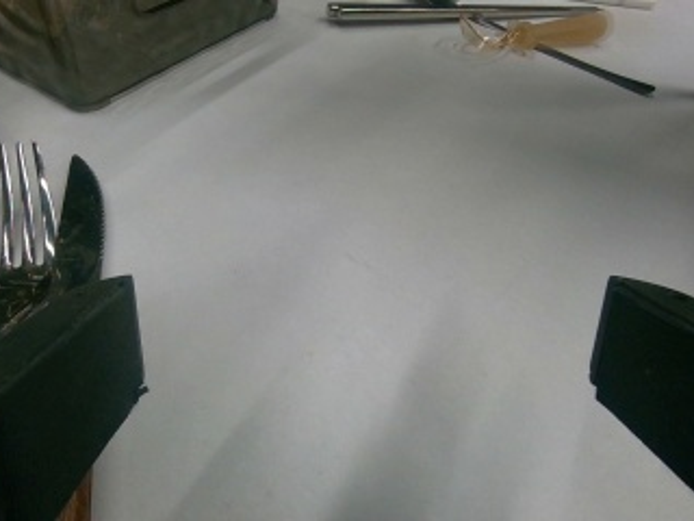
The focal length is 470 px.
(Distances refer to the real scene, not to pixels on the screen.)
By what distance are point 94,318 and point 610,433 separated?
15.3 cm

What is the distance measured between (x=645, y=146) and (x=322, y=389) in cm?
23.5

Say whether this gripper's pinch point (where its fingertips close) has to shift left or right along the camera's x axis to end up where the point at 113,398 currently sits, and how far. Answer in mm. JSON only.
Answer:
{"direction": "left", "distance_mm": 43}

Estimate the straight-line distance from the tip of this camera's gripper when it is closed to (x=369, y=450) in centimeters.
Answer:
5.0

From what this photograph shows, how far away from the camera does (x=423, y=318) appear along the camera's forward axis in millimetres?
165

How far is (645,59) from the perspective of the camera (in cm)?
34.3

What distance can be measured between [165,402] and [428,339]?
85mm

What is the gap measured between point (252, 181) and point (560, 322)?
130mm

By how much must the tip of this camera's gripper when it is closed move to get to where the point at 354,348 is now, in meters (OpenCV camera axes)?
(-0.002, 0.021, 0.039)

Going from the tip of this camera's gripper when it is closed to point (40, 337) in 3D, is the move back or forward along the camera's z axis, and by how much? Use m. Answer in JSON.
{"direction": "back", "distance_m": 0.051}

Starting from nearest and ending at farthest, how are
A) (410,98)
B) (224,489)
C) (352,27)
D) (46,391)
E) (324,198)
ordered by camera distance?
(46,391) < (224,489) < (324,198) < (410,98) < (352,27)

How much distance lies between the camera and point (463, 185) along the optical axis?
0.707 feet

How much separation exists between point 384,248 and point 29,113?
16.0 cm

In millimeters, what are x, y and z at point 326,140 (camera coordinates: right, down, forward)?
(-10, -56, 218)

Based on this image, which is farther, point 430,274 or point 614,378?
point 430,274

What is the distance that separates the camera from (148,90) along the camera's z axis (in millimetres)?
217

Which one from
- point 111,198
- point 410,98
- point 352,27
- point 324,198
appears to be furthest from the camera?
point 352,27

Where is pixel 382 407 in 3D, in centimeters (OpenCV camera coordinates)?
(1.1, 4.4, 14.2)

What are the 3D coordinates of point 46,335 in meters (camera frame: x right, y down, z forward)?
(-0.042, 0.010, 0.063)

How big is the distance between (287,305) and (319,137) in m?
0.09

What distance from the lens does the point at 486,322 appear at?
6.67 inches

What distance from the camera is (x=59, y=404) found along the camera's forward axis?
0.206 ft

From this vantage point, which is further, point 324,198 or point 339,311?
point 324,198

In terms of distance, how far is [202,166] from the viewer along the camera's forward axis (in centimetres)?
19.2

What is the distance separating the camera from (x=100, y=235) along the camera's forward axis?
0.515 ft

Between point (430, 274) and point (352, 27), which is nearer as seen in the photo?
point (430, 274)

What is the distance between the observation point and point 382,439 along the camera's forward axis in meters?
0.14
